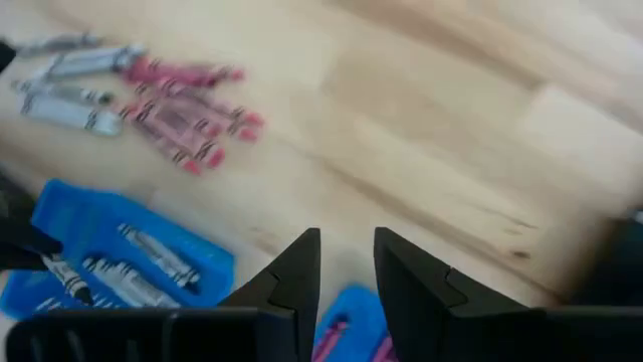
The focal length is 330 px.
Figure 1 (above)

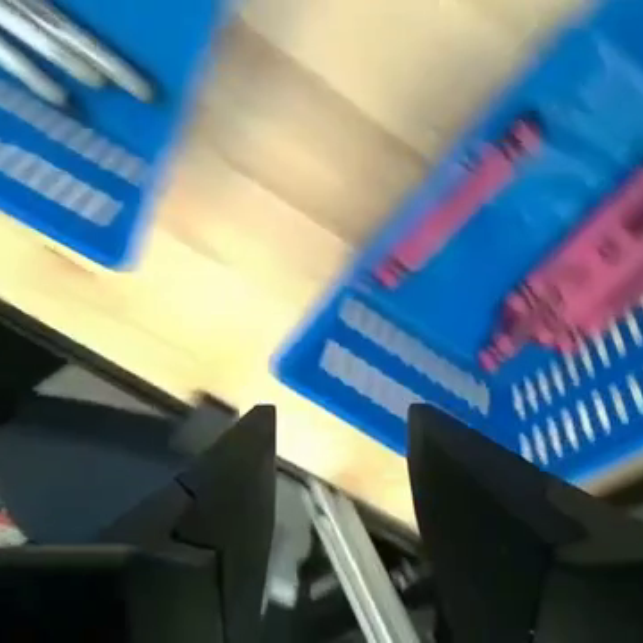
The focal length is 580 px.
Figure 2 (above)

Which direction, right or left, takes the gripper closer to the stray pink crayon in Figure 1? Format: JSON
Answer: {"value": "left"}
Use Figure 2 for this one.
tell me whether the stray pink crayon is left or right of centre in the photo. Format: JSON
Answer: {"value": "right"}
